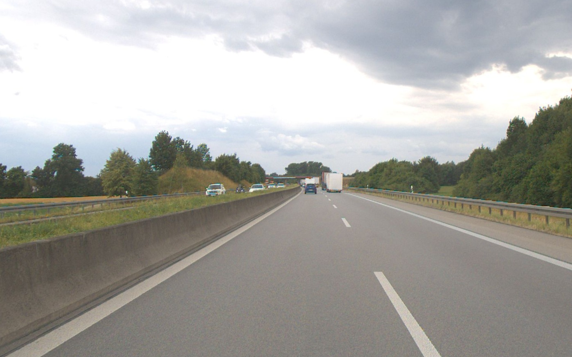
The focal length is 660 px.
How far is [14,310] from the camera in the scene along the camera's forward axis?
6730mm

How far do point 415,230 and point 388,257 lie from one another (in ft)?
24.5

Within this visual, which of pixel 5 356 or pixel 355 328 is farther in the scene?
pixel 355 328

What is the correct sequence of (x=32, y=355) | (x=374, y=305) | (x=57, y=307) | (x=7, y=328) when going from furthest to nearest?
(x=374, y=305) → (x=57, y=307) → (x=7, y=328) → (x=32, y=355)

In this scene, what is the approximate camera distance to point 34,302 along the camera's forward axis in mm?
7218

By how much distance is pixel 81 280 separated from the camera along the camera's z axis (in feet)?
28.3

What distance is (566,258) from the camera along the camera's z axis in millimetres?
13130

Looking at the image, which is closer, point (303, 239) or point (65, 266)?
point (65, 266)

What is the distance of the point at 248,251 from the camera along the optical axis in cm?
1467

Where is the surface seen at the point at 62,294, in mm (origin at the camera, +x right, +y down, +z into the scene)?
(-2602, 1290, 7922)

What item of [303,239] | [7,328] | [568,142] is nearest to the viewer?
[7,328]

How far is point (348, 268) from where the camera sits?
1177cm

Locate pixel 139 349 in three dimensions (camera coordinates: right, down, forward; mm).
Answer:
(-1324, 1481, 6121)

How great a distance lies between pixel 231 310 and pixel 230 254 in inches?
245

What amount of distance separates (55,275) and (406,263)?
21.9 feet

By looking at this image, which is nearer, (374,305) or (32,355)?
(32,355)

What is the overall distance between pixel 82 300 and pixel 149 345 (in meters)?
2.34

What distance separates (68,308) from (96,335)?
1308 mm

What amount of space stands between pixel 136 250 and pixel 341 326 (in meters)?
5.33

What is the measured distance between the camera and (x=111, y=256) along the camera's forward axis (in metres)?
10.1

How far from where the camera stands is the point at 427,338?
21.0 feet

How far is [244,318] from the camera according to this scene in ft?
24.4

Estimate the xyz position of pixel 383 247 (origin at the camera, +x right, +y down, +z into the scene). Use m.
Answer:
(2.30, 1.56, 15.49)
